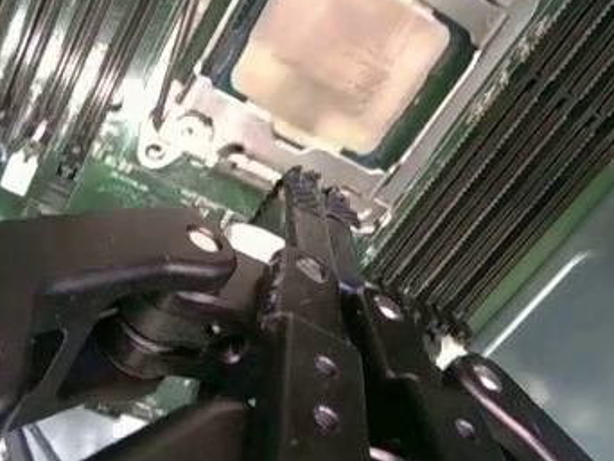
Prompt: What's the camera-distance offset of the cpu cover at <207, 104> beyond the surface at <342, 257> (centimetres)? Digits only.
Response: 3.7

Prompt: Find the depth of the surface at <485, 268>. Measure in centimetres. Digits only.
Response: 21.9

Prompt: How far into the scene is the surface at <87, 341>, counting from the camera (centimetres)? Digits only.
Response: 10.5

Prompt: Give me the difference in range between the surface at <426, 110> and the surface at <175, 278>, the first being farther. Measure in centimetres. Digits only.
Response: 8.2

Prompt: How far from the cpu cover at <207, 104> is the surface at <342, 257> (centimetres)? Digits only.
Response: 6.1

